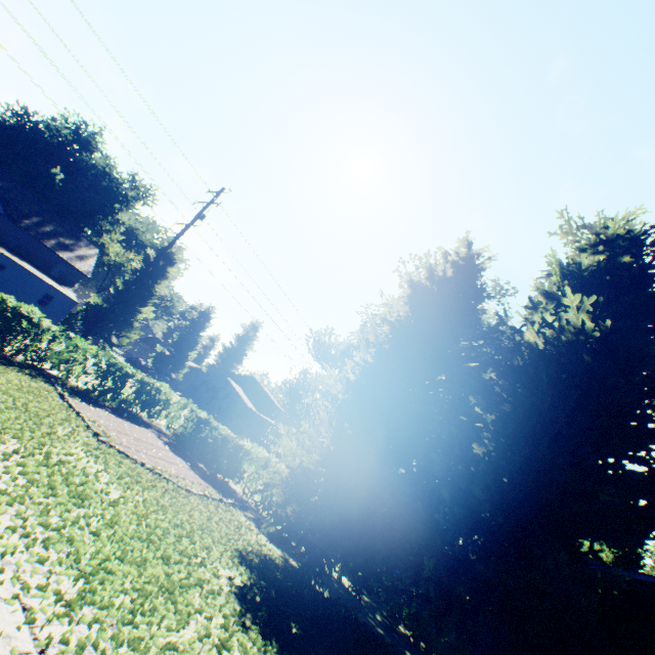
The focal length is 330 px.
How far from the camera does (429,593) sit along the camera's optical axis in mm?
5973

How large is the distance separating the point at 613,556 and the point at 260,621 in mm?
53414

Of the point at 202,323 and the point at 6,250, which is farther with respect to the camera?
the point at 202,323

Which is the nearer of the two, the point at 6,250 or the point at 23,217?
the point at 6,250

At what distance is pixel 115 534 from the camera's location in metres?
5.34

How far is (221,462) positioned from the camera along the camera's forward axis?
45.4ft

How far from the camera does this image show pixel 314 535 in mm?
8484

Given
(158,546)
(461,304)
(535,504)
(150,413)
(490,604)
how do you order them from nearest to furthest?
(158,546) < (490,604) < (535,504) < (461,304) < (150,413)

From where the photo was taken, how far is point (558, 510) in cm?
667

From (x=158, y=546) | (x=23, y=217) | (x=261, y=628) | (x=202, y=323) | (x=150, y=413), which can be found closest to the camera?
(x=261, y=628)

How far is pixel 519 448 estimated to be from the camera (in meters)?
8.00

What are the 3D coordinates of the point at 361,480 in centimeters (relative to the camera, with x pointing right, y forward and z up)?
(80, 768, -359)

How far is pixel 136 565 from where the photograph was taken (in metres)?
4.94

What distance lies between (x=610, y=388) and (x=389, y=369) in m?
5.31

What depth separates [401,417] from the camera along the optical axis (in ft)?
29.9

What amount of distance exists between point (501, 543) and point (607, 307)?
22.8 ft

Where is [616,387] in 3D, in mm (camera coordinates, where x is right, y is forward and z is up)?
(6035, 6836, -1250)

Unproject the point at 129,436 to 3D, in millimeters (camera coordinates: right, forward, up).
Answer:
(-7077, 11703, -3895)

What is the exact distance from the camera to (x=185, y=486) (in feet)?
32.8

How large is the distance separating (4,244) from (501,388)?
49942 millimetres

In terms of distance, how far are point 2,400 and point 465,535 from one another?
11.1 m

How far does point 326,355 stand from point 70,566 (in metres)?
26.4

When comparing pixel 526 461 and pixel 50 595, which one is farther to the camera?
pixel 526 461
